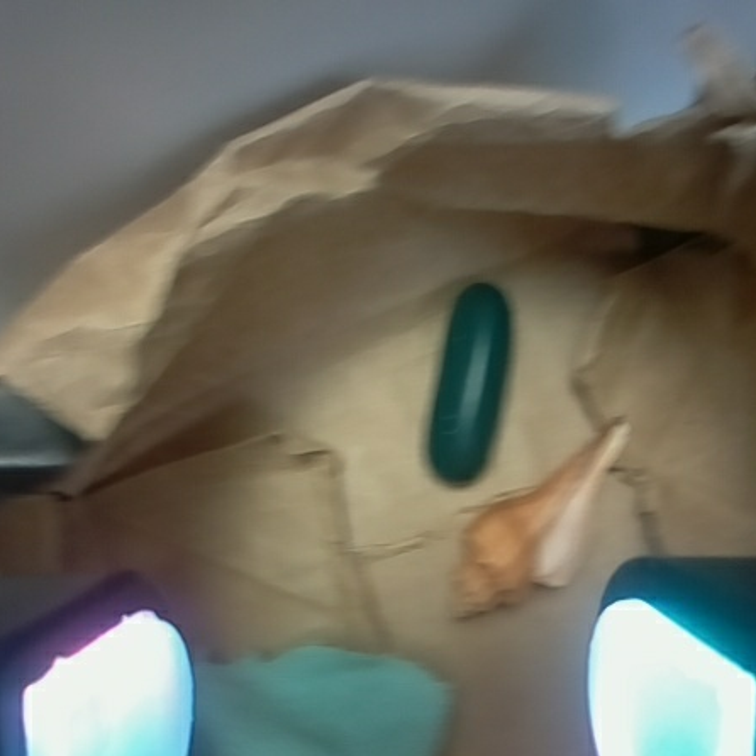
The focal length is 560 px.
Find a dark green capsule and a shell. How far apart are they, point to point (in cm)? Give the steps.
Dark green capsule: at (466, 382), depth ≈ 19.3 cm
Shell: at (534, 528), depth ≈ 18.2 cm
Gap in the image plane ≈ 5.2 cm
Depth gap = 19.3 - 18.2 = 1.1 cm
Total distance = √(gap in the image plane² + depth gap²) = √(5.2² + 1.1²) = 5.3 cm
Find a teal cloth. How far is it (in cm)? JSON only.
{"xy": [316, 731], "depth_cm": 16.4}
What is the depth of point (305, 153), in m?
0.130
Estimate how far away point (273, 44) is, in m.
0.120
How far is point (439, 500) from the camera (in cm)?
20.4
